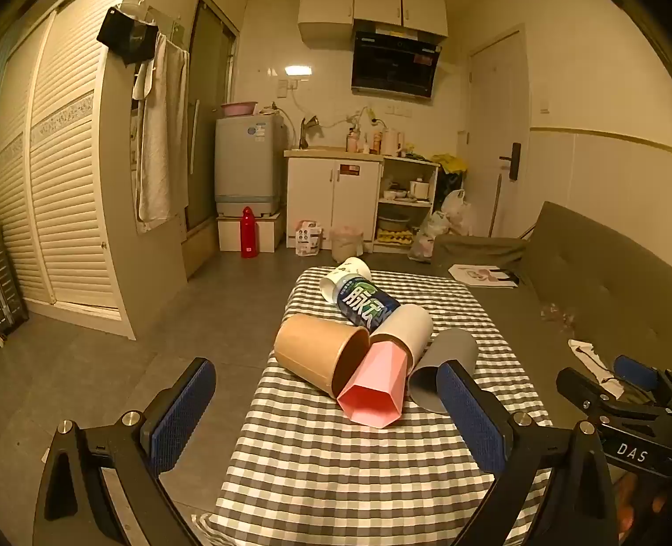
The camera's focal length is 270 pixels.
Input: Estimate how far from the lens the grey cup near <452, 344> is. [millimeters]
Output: Roughly 306 mm from the viewpoint.
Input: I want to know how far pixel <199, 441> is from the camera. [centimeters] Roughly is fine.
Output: Somewhere near 65 cm.
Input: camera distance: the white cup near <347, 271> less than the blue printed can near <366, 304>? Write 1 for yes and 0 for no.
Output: 0
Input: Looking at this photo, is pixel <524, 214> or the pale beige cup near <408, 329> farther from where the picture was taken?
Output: That's pixel <524, 214>.
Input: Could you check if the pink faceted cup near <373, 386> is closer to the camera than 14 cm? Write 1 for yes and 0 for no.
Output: 0
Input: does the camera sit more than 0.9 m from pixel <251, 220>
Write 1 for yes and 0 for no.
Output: 1
